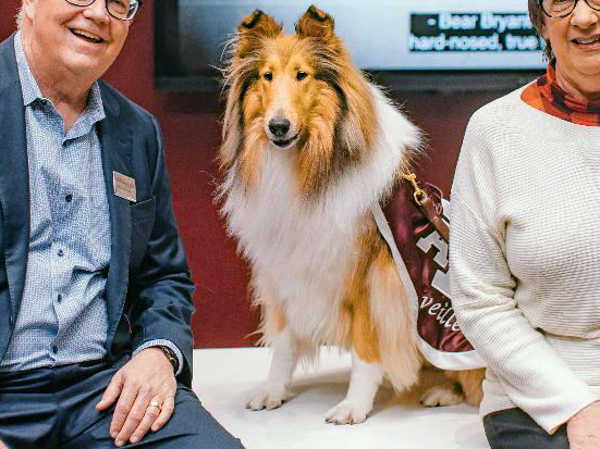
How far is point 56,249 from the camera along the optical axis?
1.77m

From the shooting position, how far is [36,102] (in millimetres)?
1770

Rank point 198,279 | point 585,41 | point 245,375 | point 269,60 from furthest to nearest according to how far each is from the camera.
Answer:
1. point 198,279
2. point 245,375
3. point 269,60
4. point 585,41

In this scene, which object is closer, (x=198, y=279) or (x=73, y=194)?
(x=73, y=194)

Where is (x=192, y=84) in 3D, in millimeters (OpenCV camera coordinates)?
(-269, -351, 2655)

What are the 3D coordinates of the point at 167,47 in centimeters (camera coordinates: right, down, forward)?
(-33, -44, 264)

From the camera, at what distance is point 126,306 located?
1946 millimetres

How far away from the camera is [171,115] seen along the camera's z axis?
279 cm

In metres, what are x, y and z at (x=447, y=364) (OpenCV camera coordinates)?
(0.29, 0.28, 2.13)

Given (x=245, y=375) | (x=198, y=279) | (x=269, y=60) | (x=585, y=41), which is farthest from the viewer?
(x=198, y=279)

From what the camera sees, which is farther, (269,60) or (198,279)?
(198,279)

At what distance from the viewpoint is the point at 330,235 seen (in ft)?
6.80

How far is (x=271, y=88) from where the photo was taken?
203cm

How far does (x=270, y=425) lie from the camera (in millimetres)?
2081

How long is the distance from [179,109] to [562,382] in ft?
4.74

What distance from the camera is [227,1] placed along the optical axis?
2.63 meters

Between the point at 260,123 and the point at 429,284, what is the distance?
1.53 feet

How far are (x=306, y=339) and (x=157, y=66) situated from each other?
2.84 ft

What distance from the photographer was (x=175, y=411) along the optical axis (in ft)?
5.94

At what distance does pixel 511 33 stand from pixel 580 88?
969 mm

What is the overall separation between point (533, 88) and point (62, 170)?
815 millimetres

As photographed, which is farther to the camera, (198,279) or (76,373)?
(198,279)

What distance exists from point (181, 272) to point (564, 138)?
2.45ft
